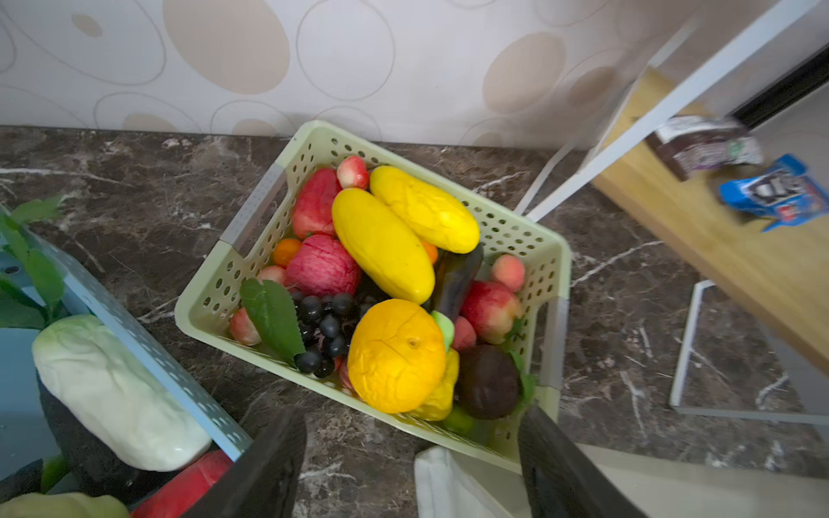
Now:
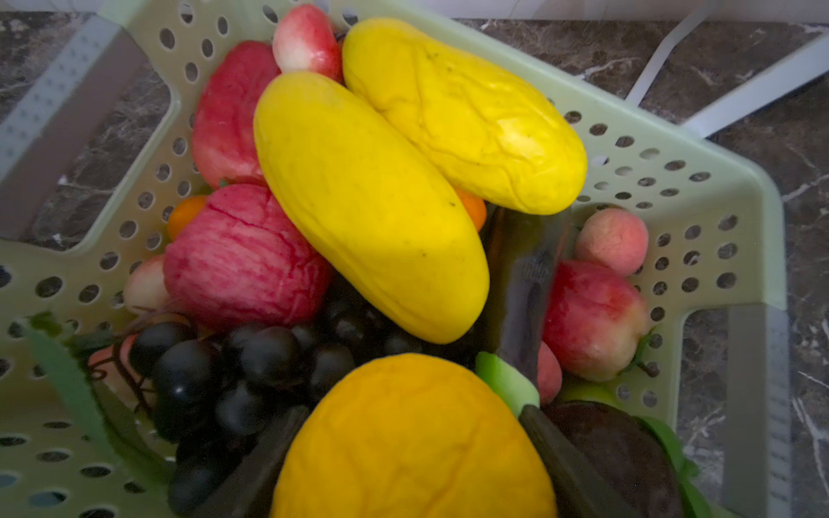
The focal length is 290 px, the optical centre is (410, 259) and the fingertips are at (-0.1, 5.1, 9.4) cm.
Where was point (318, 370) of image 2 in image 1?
[361, 311]
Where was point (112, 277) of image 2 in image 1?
[251, 274]
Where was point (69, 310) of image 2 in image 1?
[237, 287]
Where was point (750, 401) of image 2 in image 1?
[550, 338]
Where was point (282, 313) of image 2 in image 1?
[341, 292]
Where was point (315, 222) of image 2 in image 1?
[362, 251]
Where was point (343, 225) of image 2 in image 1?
[374, 252]
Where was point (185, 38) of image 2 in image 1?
[299, 167]
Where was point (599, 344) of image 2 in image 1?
[492, 318]
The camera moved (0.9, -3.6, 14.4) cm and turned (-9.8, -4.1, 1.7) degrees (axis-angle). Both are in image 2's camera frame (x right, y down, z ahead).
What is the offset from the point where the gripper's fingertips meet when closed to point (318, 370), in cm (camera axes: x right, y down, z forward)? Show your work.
Match in image 1: (361, 311)
Lens distortion: small
Corrected for the turn = (361, 311) rotated by (9.8, 4.1, -1.7) degrees = (384, 262)
Disparity in y = 262 - 370 = -108 px
Pixels from centre = 262 - 259 = 3 px
Depth = (focal length * move down - pixels from centre * move ahead) / disparity = (290 * (-3.6) - 3 * 14.4) / (-108) = (-1044 - 43.2) / (-108) = -1087.2 / (-108) = 10.1 cm
Right of the camera: about -3.2 cm
Down from the camera: about 3.6 cm
From the fingertips = (right, down, depth) - fingertips = (-3.2, 3.6, 10.1) - (-0.1, 5.1, 9.4) = (-3.1, -1.5, 0.7) cm
Is that point where the fingertips would close? maybe
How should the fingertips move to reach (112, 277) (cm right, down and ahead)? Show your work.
Match in image 1: (251, 274)
Lens distortion: small
Corrected for the turn = (251, 274) rotated by (9.8, 4.1, -1.7) degrees = (276, 229)
Disparity in x = 276 - 112 = 164 px
Pixels from centre = 276 - 410 = -134 px
Depth = (focal length * move right - pixels from centre * move ahead) / disparity = (290 * 0.9 - (-134) * 14.4) / 164 = (261 - (-1929.6)) / 164 = 2190.6 / 164 = 13.4 cm
Right of the camera = (x - centre x) * depth / focal length = (112 - 410) * 13.4 / 290 = -13.8 cm
Down from the camera = (y - centre y) * depth / focal length = (277 - 259) * 13.4 / 290 = 0.8 cm
From the fingertips = (right, down, depth) - fingertips = (-13.8, 0.8, 13.4) - (-0.1, 5.1, 9.4) = (-13.7, -4.3, 4.0) cm
Is that point where the fingertips would close? no
